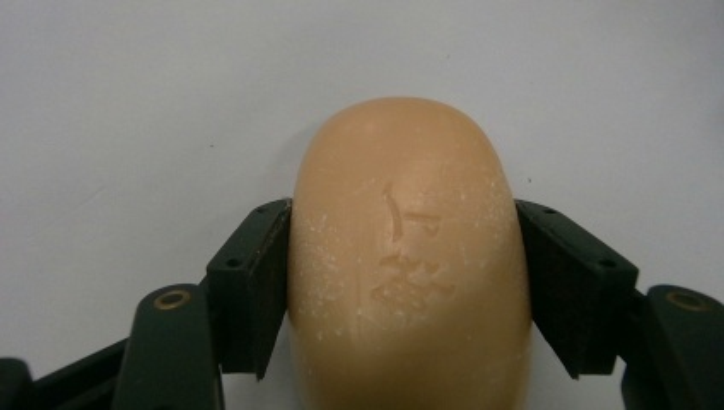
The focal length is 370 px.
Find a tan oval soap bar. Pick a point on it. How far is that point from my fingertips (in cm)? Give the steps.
Where the fingertips would meet: pixel (393, 229), depth ≈ 11.4 cm
Tan oval soap bar: pixel (410, 306), depth ≈ 6.9 cm
Forward = object depth − fingertip depth = 6.9 − 11.4 = -4.5 cm
Right of the fingertips ≈ -0.1 cm
Down from the fingertips ≈ 1.1 cm
Straight-line distance = √(forward² + right² + down²) = √((-4.5)² + (-0.1)² + 1.1²) = 4.6 cm
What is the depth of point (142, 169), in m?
0.12
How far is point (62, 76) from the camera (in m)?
0.13
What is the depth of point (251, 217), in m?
0.09
